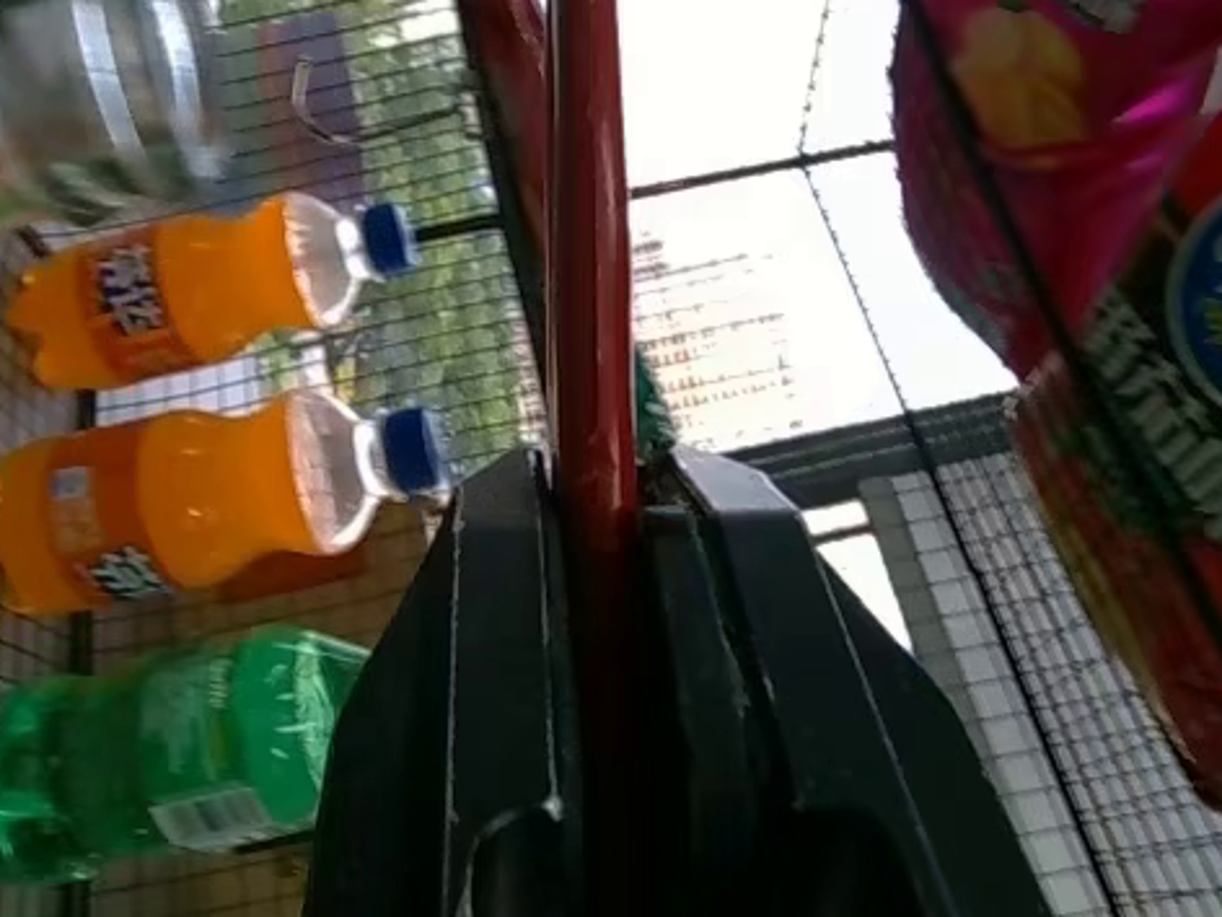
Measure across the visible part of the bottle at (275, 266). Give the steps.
Physical size ≈ 15.3 cm
Endpoints: (26, 337), (410, 228)
Size in the image = sqrt((410 - 26)^2 + (337 - 228)^2) = 399 px
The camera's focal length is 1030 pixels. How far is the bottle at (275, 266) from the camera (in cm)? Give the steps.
Depth = focal length * physical size / size in the image = 1030 * 15.3 / 399 = 39.5 cm
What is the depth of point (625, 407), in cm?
7.9
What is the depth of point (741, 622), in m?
0.07
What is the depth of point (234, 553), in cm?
33.1
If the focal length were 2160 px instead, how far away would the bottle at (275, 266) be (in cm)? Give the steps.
Depth = focal length * physical size / size in the image = 2160 * 15.3 / 399 = 82.8 cm
